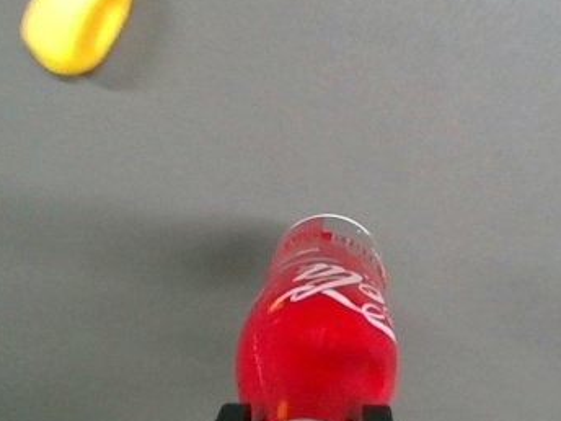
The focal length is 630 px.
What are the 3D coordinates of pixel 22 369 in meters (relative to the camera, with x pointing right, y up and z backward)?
(-0.198, -0.123, -0.499)

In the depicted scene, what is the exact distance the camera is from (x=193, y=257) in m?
0.467

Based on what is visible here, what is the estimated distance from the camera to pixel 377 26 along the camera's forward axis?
0.419 metres

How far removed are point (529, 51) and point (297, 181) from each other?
0.597ft

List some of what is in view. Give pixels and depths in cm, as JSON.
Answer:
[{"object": "coke bottle", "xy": [310, 323], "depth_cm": 16.0}]

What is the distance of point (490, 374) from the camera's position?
47.1cm

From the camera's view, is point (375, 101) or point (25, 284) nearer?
point (375, 101)

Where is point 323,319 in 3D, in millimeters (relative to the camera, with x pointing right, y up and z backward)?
(11, -28, -161)

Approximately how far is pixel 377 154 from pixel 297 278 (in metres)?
0.272

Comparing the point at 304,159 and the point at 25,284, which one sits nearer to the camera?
the point at 304,159

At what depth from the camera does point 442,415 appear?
1.581 ft

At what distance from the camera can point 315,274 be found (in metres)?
0.181

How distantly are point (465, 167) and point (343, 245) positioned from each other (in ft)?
0.839

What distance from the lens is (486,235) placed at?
0.446 metres

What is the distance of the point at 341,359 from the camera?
5.92 inches

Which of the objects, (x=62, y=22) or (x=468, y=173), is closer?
(x=62, y=22)

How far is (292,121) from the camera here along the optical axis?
438 millimetres

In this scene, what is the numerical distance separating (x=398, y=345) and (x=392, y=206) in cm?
10.9
